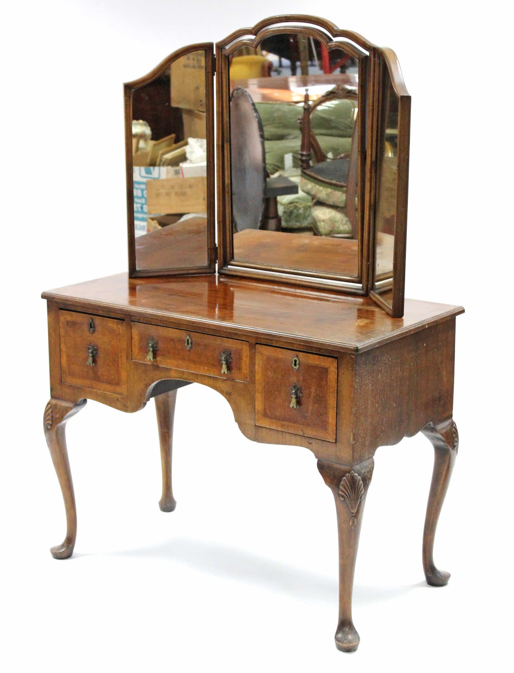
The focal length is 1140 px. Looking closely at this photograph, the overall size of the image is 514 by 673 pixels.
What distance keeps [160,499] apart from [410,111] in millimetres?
2043

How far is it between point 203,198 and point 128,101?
45cm

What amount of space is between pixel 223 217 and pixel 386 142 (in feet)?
2.59

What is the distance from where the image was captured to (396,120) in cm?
359

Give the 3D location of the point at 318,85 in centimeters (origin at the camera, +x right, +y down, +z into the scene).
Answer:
(21, -87, 393)

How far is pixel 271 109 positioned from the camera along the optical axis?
160 inches

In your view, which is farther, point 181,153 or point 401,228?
point 181,153

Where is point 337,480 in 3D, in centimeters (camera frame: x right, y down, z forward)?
(25, 44, 348)

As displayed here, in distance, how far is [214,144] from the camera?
423 cm

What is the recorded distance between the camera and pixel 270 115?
406 centimetres

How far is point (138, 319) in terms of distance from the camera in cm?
383

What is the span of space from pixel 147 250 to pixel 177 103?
1.82 feet

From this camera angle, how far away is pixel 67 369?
408cm

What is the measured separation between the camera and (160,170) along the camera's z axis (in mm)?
4238

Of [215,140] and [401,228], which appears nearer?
[401,228]

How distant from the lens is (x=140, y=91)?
13.6ft

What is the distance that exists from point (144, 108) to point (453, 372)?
1475mm

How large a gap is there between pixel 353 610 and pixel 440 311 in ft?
3.48

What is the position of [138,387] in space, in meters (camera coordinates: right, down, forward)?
(-0.41, 0.18, 3.90)

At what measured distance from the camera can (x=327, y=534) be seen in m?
4.46
